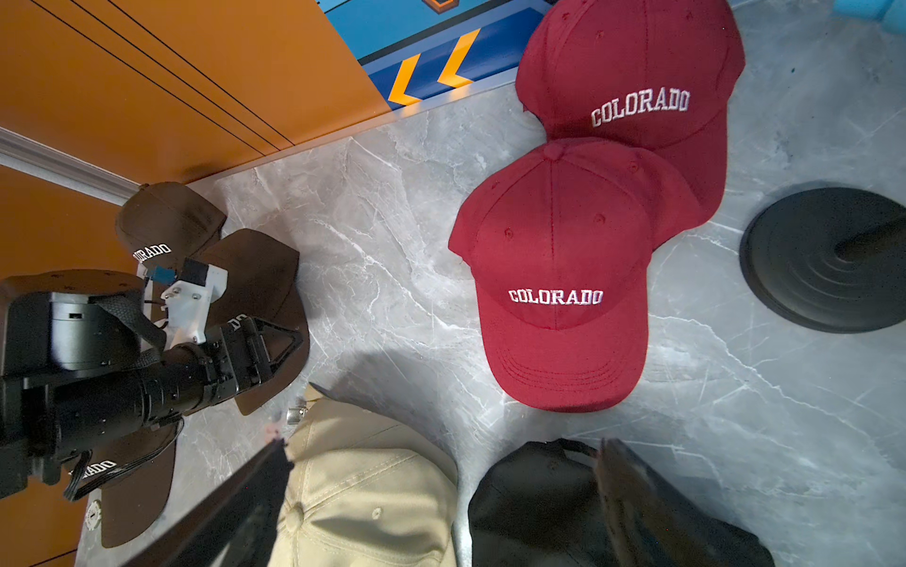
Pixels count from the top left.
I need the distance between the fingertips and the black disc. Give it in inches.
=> 13.4 inches.
